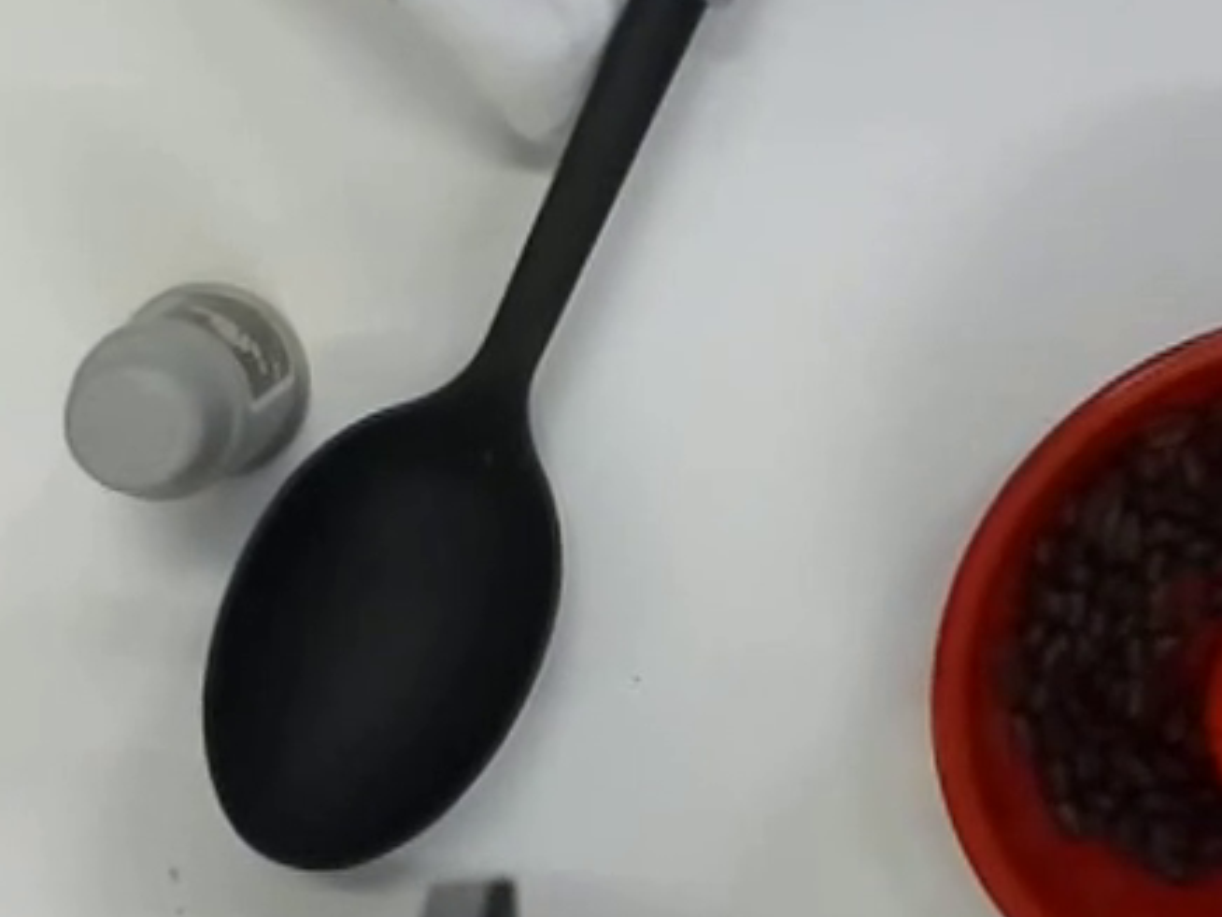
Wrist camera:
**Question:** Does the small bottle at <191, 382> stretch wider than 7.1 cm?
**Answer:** No

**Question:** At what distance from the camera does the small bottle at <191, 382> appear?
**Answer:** Around 43.0 cm

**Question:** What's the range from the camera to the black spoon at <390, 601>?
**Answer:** Around 47.4 cm

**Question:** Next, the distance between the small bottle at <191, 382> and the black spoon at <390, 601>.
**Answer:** Around 7.1 cm

